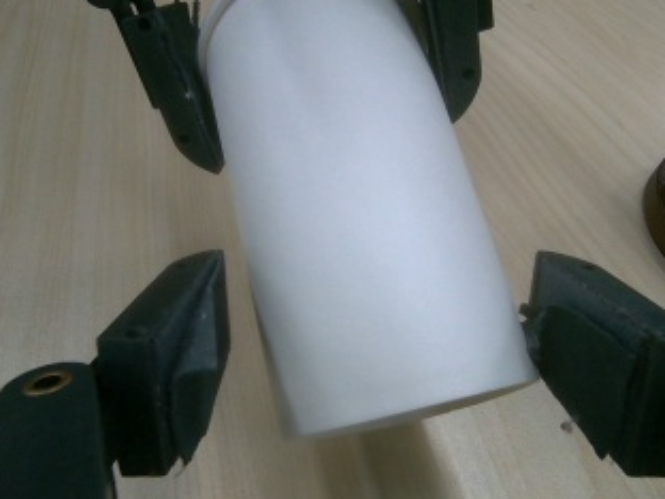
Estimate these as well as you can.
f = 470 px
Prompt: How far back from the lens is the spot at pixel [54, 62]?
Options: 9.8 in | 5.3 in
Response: 9.8 in

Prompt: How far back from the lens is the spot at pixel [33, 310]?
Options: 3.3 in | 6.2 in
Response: 6.2 in

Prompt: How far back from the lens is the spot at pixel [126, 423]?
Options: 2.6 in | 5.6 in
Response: 2.6 in

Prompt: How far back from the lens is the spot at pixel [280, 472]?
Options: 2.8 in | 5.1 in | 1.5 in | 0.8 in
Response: 5.1 in

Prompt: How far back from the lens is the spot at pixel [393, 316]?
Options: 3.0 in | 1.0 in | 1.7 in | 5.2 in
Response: 3.0 in

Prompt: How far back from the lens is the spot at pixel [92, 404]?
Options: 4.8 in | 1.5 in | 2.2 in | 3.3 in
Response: 2.2 in

